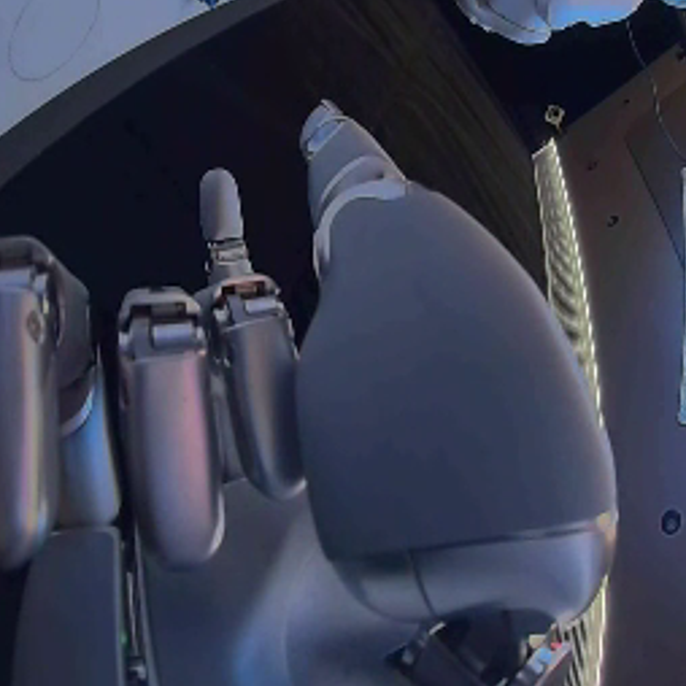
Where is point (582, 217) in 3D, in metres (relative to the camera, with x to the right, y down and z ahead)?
(1.819, -0.676, 2.346)

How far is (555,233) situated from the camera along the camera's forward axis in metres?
2.53

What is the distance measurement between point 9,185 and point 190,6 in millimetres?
198

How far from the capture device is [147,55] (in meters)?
0.27

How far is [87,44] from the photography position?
0.544 ft

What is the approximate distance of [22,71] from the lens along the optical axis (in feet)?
0.43

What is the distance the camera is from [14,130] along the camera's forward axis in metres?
0.17

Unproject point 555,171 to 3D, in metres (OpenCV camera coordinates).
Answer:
(1.885, -1.118, 2.731)

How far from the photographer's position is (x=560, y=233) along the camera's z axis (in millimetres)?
2485

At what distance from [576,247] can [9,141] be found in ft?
9.56

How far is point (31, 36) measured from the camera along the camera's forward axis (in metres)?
0.12

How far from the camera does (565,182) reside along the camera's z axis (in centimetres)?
259.1

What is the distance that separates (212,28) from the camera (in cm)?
34.6

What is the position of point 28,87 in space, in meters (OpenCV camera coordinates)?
(-0.191, -0.114, 0.143)
